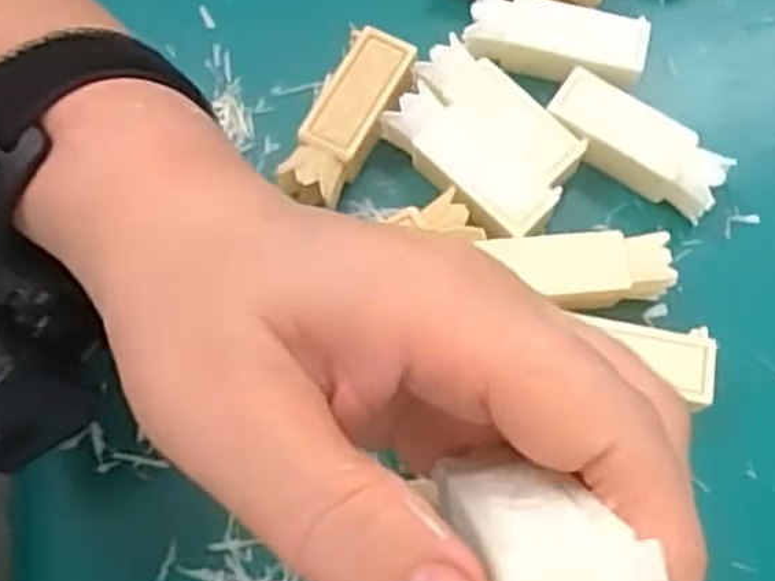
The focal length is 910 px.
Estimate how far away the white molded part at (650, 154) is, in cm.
30.1
